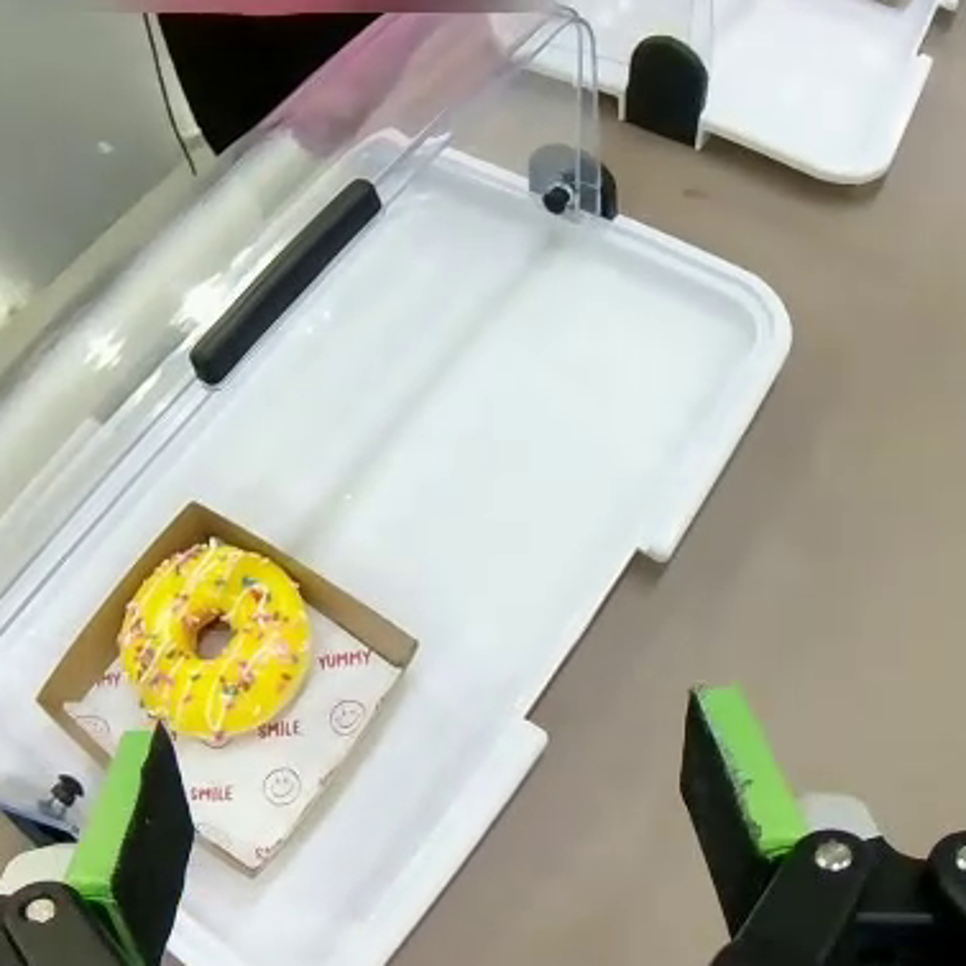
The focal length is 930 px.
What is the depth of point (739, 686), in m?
0.413
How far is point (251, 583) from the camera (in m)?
0.427
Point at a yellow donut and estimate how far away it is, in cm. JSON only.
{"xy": [215, 701], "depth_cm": 40.4}
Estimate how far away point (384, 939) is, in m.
0.355
